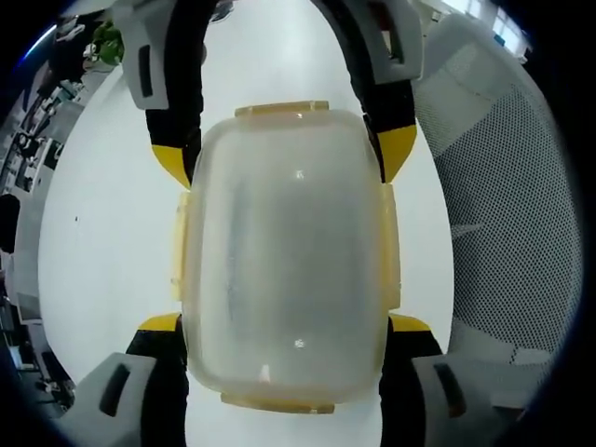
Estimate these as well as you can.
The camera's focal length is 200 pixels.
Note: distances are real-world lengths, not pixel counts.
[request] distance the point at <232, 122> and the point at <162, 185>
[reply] approx 13.2 cm
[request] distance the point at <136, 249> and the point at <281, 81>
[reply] approx 28.5 cm
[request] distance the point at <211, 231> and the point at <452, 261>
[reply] approx 21.4 cm
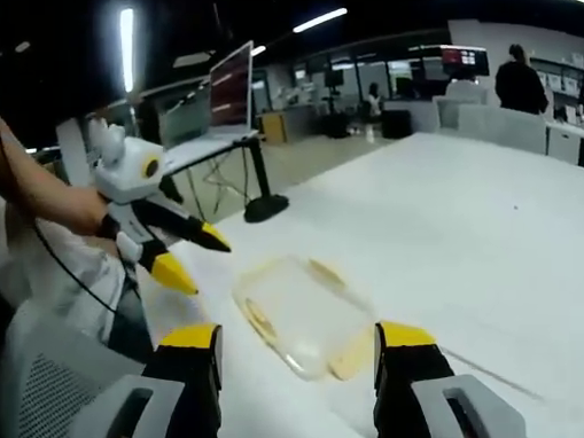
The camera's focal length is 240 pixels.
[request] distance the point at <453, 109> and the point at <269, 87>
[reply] approx 438.7 cm
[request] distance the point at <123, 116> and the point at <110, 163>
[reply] approx 528.3 cm
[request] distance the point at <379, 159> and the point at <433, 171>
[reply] approx 19.1 cm
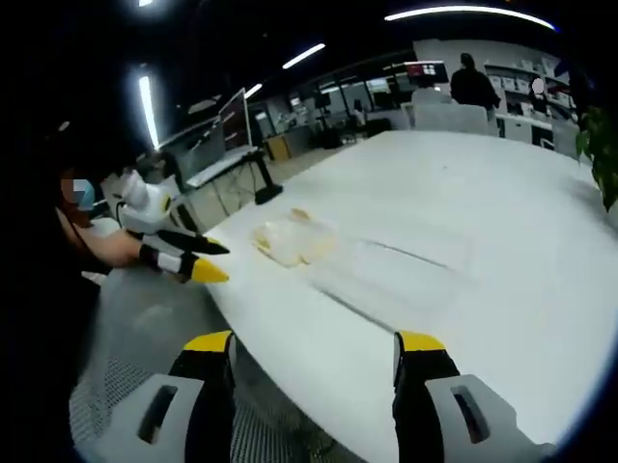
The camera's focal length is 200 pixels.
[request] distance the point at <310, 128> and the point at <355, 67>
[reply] approx 204.7 cm
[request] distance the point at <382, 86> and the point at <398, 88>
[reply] approx 37.2 cm
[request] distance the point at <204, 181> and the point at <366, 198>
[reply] approx 50.8 cm
